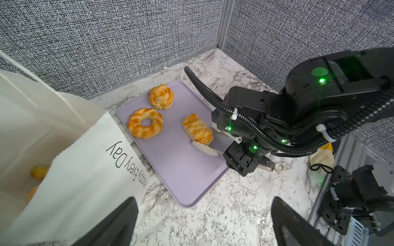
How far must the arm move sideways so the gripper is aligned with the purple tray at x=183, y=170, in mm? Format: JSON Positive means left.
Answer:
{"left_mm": 51}
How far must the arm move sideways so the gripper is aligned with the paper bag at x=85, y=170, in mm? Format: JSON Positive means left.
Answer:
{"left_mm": 120}
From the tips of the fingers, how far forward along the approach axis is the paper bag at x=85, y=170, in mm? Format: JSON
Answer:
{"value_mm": 47}
